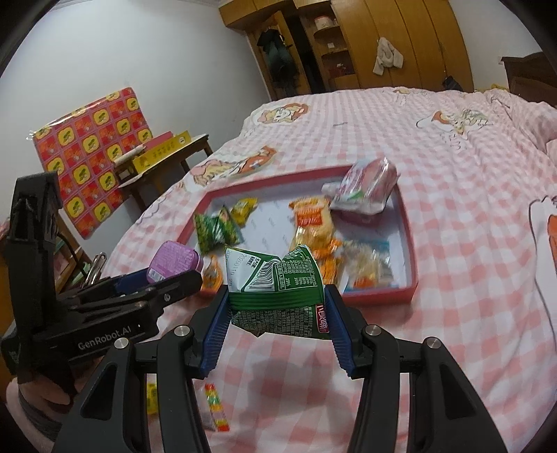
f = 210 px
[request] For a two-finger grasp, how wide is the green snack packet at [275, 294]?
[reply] 4.8 centimeters.
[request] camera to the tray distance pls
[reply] 27.0 centimeters.
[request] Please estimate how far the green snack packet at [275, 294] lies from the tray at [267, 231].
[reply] 17.2 centimeters.
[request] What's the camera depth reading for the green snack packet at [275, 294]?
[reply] 10.1 centimeters.
